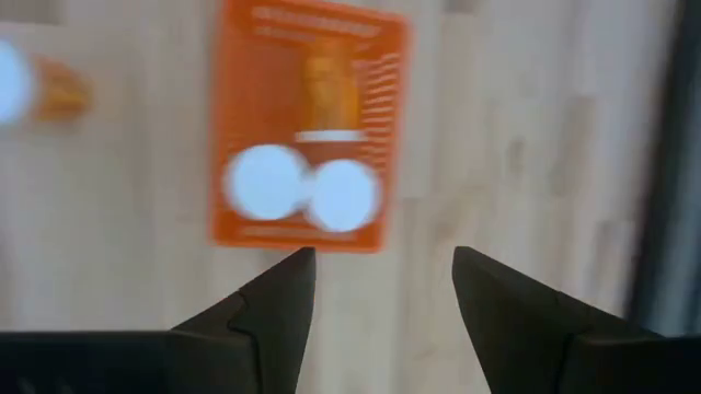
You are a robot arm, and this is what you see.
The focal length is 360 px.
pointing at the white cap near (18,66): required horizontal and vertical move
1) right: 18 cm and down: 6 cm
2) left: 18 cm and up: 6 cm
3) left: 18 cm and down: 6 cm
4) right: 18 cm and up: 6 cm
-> 2
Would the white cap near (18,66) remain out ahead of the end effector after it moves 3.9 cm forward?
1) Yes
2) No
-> 1
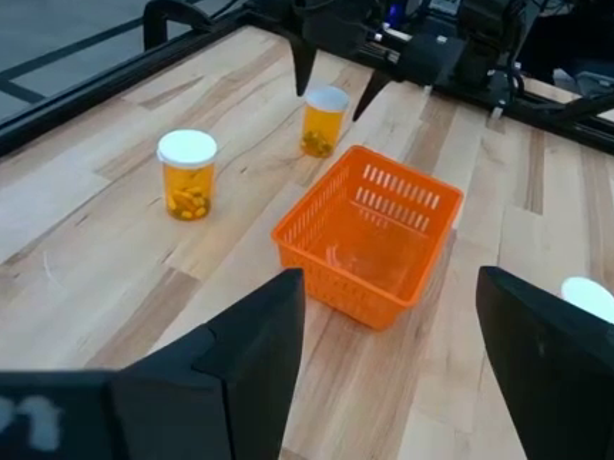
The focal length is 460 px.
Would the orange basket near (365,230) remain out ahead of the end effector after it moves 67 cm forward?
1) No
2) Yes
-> 1
